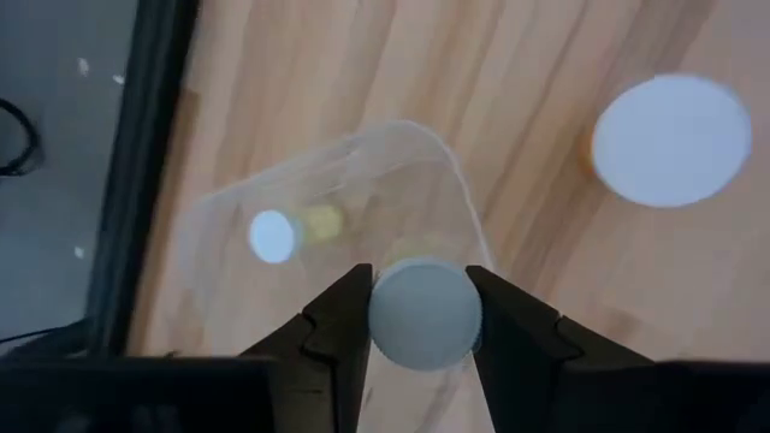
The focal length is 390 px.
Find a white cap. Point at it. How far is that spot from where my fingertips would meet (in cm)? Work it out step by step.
Where the fingertips would meet: pixel (424, 288), depth ≈ 11.0 cm
White cap: pixel (424, 314), depth ≈ 9.0 cm
Forward = object depth − fingertip depth = 9.0 − 11.0 = -2.0 cm
Right of the fingertips ≈ -0.2 cm
Down from the fingertips ≈ 0.3 cm
Straight-line distance = √(forward² + right² + down²) = √((-2.0)² + (-0.2)² + 0.3²) = 2.0 cm
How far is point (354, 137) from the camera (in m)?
0.230
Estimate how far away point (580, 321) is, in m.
0.210
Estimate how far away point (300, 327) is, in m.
0.070
